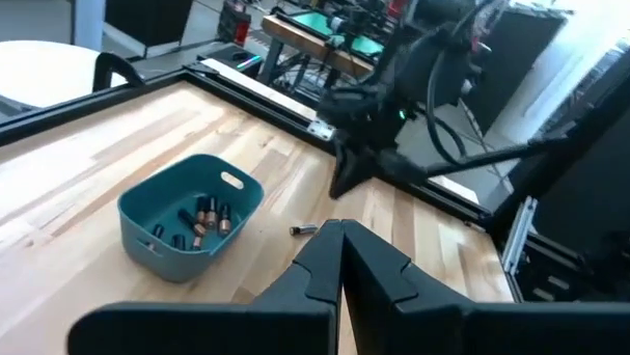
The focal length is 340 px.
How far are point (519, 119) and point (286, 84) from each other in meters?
3.845

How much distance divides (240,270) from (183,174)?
0.444 ft

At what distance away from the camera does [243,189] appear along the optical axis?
433mm

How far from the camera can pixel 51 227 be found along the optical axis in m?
0.331

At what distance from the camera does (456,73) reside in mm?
320

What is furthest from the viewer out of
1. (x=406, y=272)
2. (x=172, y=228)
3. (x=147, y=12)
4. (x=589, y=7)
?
(x=589, y=7)

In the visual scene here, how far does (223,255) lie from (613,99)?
64.4cm

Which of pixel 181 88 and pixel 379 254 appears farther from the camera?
pixel 181 88

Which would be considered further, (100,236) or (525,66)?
(525,66)

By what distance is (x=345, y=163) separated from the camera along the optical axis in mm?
431

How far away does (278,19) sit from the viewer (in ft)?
5.668

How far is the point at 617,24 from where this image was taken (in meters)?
4.000

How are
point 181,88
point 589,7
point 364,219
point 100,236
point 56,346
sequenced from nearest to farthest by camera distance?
point 56,346, point 100,236, point 364,219, point 181,88, point 589,7

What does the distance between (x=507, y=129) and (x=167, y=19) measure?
4635 millimetres

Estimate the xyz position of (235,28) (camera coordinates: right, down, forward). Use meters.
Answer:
(-0.877, -1.633, 3.664)

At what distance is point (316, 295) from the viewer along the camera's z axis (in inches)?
2.36

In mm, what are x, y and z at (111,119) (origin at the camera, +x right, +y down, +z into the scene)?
(-309, -87, 505)

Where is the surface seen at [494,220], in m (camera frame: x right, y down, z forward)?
(0.369, 0.089, 0.689)

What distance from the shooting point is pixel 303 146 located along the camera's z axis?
684mm

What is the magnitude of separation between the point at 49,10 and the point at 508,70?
511.1 cm

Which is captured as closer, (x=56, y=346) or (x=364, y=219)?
(x=56, y=346)

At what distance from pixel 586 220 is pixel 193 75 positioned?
0.858 metres

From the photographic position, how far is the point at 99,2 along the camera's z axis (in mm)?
2039
